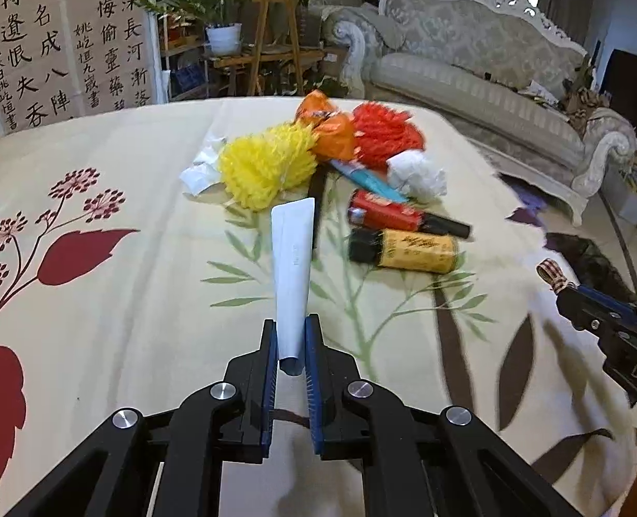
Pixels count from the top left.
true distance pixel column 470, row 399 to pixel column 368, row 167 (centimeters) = 21.3
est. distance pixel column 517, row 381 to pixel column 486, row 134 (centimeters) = 165.3
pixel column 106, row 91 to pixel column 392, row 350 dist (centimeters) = 113.2
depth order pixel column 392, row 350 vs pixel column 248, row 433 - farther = pixel column 392, row 350
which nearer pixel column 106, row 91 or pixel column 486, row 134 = pixel column 106, row 91
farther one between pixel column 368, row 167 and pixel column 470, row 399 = pixel column 368, row 167
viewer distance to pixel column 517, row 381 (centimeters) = 15.4
